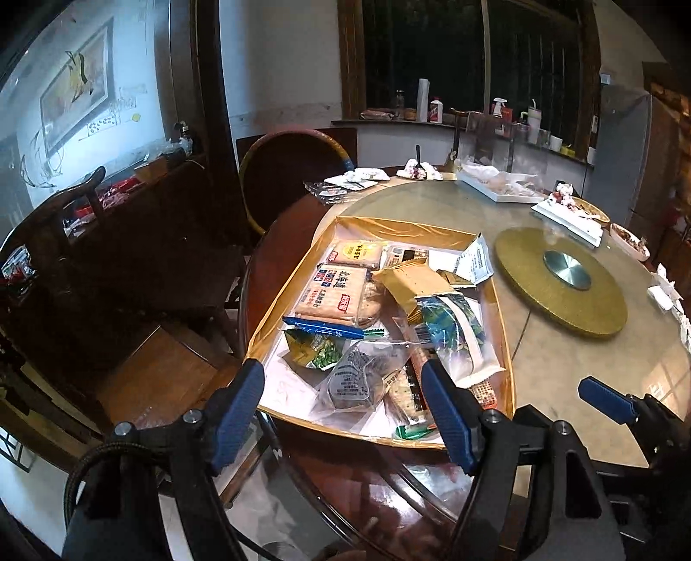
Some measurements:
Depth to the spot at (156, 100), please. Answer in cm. ~82.1 cm.
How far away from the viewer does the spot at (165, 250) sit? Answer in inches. ~36.1 in.
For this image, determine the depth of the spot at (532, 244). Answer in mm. ~439 mm.
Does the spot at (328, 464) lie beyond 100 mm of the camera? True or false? True.
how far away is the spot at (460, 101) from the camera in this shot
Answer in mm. ~1214 mm.
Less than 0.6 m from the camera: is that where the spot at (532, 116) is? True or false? False.
